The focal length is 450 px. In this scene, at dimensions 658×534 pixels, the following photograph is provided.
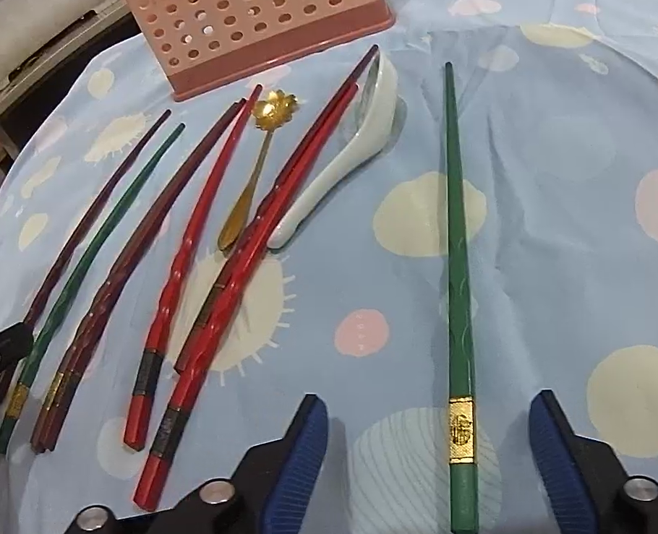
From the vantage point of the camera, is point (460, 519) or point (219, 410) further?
point (219, 410)

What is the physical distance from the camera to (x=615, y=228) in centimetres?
14.0

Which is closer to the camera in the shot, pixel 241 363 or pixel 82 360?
pixel 241 363

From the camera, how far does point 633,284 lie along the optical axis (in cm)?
12.4

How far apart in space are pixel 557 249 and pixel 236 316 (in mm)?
124

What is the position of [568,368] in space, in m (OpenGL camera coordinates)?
(0.070, -0.030, -0.117)

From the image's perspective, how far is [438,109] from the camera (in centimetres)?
21.4

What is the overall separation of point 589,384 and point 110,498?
174 millimetres

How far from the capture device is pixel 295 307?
0.551ft

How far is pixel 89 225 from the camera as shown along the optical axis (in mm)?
268

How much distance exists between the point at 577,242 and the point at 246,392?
129 millimetres

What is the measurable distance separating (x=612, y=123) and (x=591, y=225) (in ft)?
0.214

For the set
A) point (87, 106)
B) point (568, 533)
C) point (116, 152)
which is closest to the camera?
point (568, 533)

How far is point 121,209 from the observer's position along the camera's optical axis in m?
0.261

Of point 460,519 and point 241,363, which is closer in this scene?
point 460,519

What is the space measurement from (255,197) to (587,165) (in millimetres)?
153

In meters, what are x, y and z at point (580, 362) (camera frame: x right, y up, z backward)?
(0.074, -0.028, -0.116)

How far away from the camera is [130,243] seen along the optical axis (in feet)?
0.744

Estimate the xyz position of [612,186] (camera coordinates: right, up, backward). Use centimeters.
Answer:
(11.0, 3.4, -15.0)

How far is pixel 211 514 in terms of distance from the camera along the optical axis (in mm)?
71

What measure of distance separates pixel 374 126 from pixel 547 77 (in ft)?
0.315

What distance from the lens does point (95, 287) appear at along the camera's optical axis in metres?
0.224

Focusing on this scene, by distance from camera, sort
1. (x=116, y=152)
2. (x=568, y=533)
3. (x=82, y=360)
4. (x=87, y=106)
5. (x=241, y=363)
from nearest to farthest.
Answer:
(x=568, y=533), (x=241, y=363), (x=82, y=360), (x=116, y=152), (x=87, y=106)
